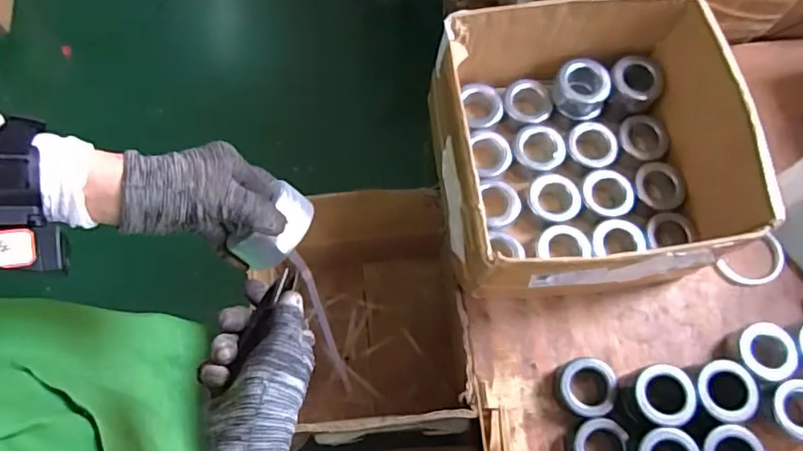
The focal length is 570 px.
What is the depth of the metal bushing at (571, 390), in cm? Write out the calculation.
Edges: (554, 387), (617, 387)
Actual span ≈ 7.7 cm
Span in pixels = 617 − 554 = 63 px
Distance from the camera = focal length × actual span ÷ span in pixels = 570 × 7.7 ÷ 63 = 69.7 cm
